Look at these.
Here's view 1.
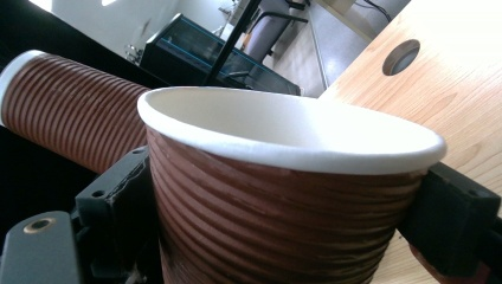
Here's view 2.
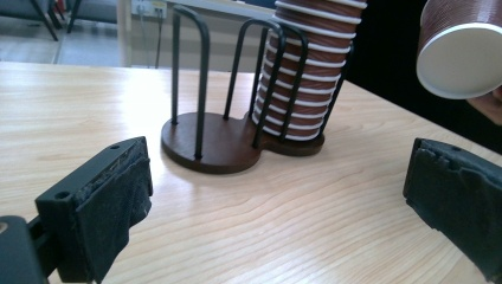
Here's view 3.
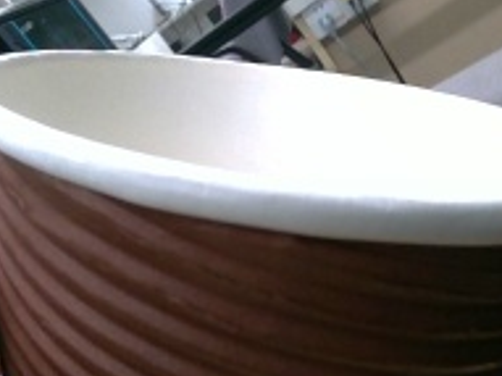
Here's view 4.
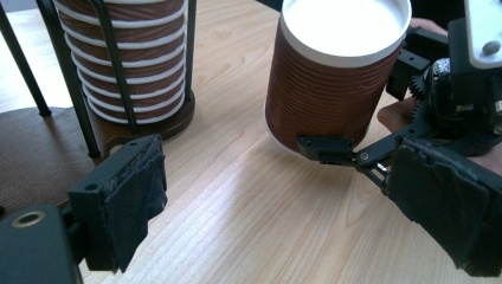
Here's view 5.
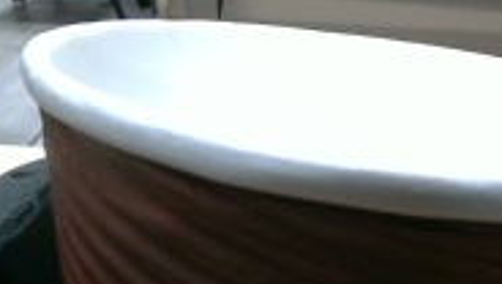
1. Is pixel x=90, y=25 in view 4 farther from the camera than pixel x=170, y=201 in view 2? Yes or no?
no
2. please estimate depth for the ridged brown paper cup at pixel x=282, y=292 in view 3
5.1 cm
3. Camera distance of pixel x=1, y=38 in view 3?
146.6 cm
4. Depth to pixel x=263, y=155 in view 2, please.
28.6 cm
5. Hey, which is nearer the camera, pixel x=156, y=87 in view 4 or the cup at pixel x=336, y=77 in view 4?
the cup at pixel x=336, y=77 in view 4
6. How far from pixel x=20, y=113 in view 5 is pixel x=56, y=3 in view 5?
167.8 cm
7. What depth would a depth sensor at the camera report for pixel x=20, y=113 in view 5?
202.3 cm
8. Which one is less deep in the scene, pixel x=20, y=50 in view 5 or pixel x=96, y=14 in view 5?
pixel x=20, y=50 in view 5
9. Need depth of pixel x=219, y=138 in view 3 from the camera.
10.9 cm
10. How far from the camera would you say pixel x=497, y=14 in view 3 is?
137.7 cm
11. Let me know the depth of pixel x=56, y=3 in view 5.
350.6 cm
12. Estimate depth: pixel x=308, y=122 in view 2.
28.6 cm
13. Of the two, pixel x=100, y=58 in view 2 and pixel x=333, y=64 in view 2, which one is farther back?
pixel x=100, y=58 in view 2
